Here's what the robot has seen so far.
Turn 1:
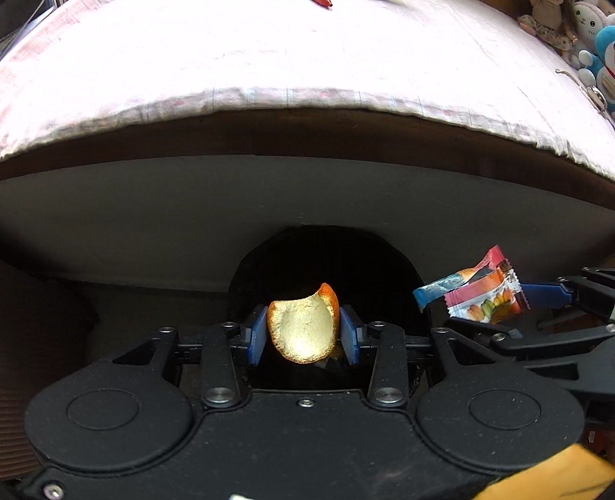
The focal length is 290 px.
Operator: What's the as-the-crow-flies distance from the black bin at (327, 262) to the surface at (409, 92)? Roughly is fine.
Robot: 30 cm
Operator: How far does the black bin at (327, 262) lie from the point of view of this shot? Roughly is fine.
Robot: 43 cm
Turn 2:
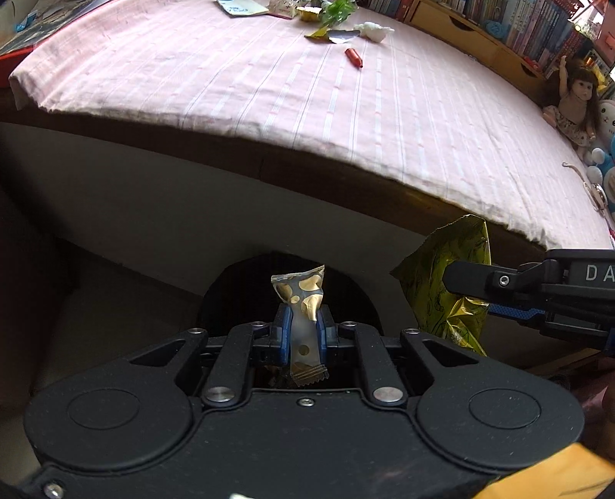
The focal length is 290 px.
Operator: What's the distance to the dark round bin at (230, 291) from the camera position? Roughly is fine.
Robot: 40 cm
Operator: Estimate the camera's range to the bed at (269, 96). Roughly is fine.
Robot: 22 cm
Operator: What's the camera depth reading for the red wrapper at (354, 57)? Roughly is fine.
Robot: 28 cm
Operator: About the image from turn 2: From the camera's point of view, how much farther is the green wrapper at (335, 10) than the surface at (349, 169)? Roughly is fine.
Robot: 11 cm
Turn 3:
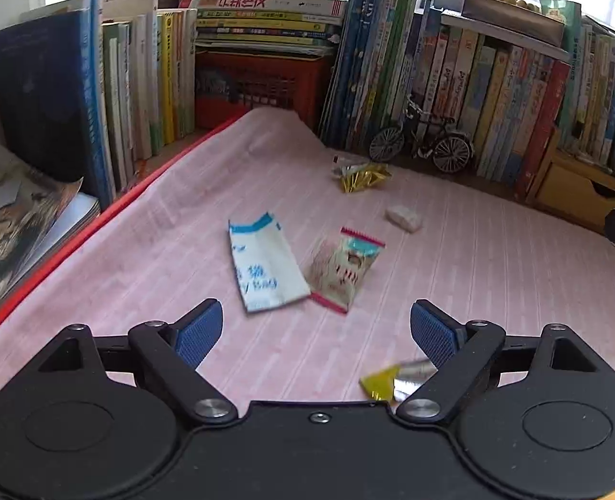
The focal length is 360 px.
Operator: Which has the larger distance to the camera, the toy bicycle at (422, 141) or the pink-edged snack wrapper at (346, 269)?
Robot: the toy bicycle
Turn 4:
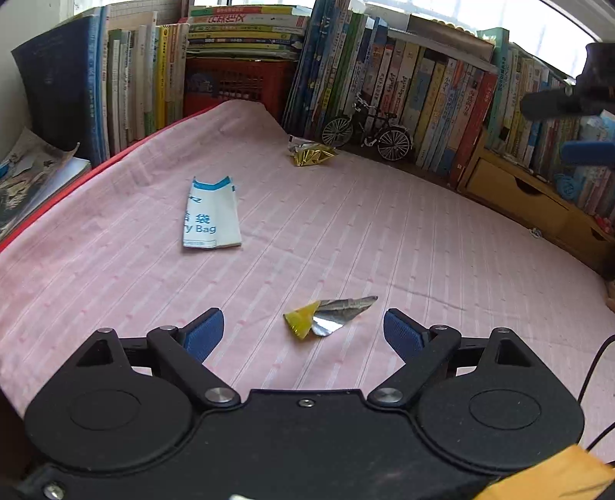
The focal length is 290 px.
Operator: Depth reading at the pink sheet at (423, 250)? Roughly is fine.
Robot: 33 cm
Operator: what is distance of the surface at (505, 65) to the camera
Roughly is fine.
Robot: 34 cm
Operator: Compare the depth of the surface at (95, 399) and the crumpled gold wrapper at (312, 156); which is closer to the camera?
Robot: the surface at (95, 399)
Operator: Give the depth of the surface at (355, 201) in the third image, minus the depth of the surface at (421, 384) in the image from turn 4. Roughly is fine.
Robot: 38 cm
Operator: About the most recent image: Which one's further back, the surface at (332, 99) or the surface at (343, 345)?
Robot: the surface at (332, 99)
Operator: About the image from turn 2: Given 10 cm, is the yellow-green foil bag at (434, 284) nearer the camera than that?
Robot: no
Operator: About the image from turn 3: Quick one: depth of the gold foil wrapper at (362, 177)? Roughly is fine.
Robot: 46 cm
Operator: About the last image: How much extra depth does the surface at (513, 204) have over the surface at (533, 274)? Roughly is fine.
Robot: 10 cm
